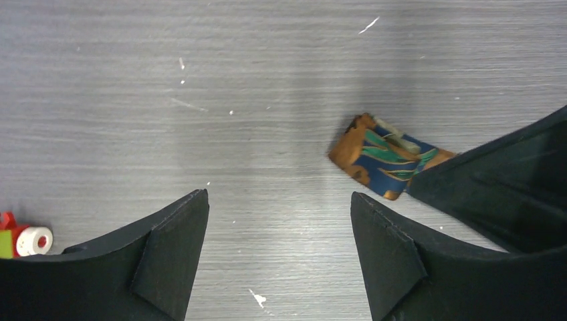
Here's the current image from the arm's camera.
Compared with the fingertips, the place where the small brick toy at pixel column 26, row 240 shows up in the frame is lower.
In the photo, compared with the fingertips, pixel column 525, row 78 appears higher.
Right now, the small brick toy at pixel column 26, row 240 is 0.260 meters from the gripper tips.
